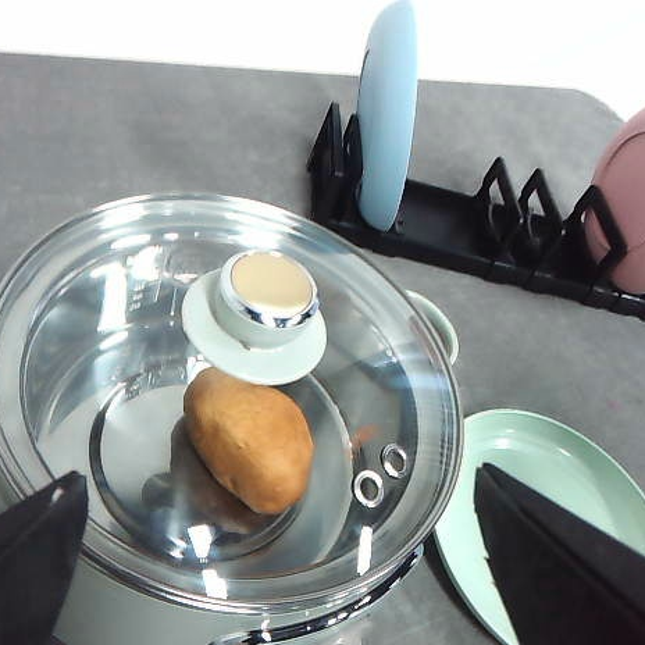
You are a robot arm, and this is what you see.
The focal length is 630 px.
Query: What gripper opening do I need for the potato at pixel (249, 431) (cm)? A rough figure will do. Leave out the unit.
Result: 6
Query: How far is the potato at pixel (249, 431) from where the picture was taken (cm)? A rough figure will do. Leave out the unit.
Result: 35
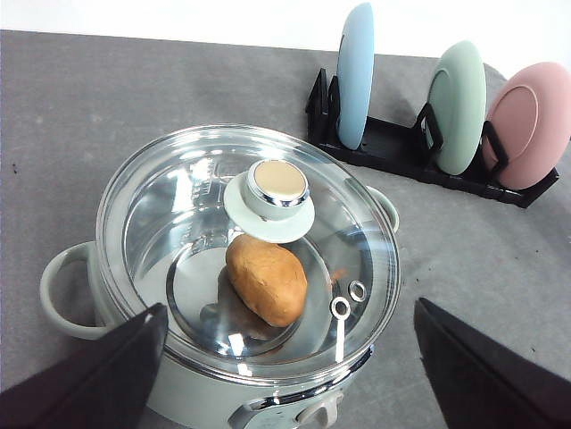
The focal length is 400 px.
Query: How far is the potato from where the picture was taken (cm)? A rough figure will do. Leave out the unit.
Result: 35
